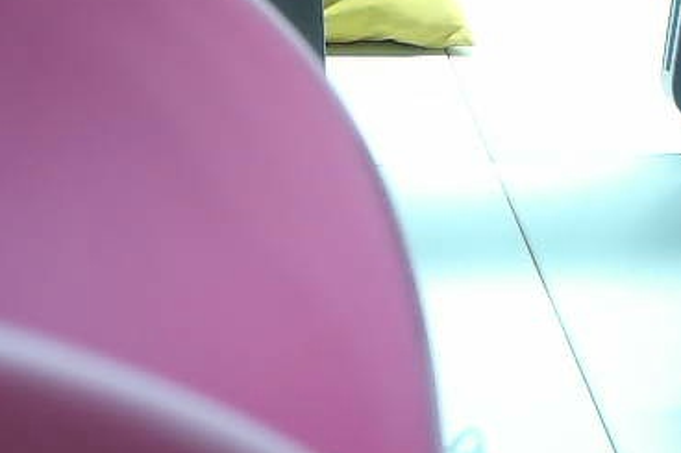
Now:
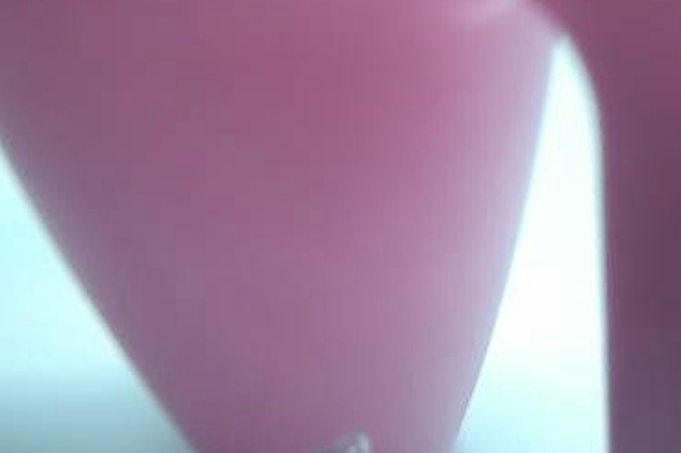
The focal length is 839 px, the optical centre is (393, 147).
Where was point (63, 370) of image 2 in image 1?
out of view
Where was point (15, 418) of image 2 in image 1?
out of view
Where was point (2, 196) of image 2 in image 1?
out of view
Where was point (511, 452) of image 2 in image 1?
out of view
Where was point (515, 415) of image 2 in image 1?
out of view
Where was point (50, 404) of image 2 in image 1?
out of view
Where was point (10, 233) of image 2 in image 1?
out of view
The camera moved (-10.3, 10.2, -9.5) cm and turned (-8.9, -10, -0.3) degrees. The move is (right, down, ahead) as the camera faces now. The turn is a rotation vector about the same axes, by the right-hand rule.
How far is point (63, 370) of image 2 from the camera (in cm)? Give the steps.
In image 1: out of view, so can't triangulate
Depth: about 28.8 cm
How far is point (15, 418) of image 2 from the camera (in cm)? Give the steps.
In image 1: out of view, so can't triangulate
Depth: about 27.3 cm
